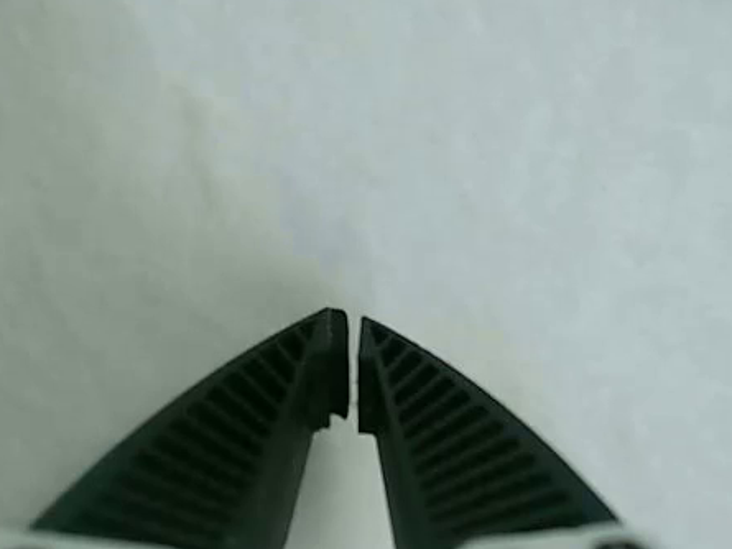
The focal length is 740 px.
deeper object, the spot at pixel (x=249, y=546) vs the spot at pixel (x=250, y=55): The spot at pixel (x=250, y=55)
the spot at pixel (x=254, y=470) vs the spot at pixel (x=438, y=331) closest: The spot at pixel (x=254, y=470)
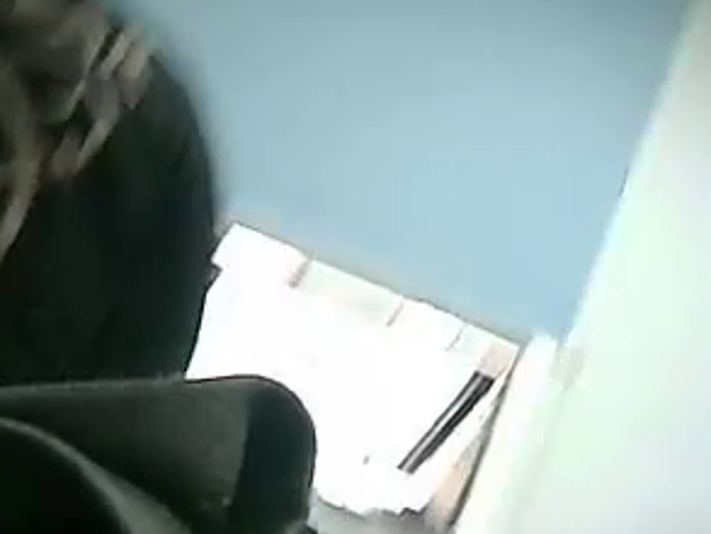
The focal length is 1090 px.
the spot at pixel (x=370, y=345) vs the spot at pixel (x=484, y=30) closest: The spot at pixel (x=370, y=345)
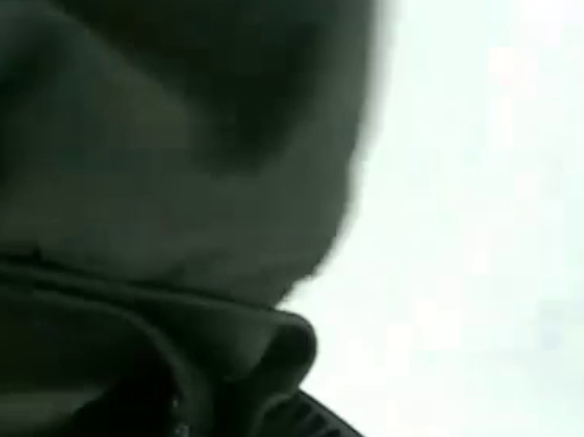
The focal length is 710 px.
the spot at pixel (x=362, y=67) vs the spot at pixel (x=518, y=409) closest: The spot at pixel (x=362, y=67)
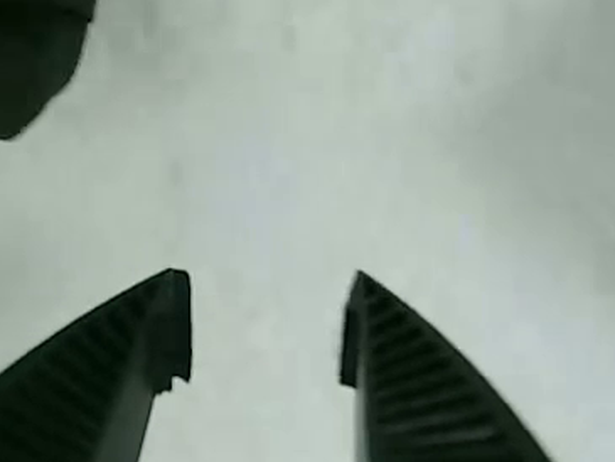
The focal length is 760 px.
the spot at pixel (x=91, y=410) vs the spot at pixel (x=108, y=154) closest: The spot at pixel (x=91, y=410)
